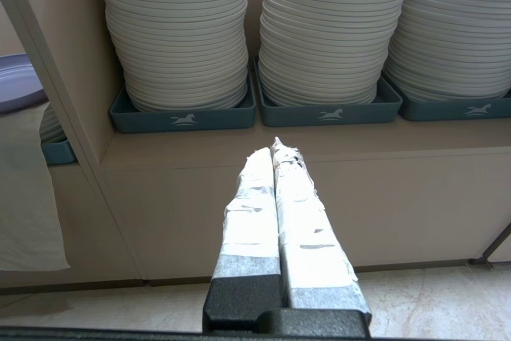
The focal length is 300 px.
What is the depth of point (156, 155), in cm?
50.3
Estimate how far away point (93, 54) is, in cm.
47.5
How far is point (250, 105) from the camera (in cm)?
56.7
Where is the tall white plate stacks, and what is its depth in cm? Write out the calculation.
Position in the image: (179, 52)
Endpoints: (117, 55), (247, 55)
Apparent size = 247 - 117 = 130 px
Physical size ≈ 22.4 cm
Depth = focal length * physical size / apparent size = 300 * 22.4 / 130 = 51.7 cm
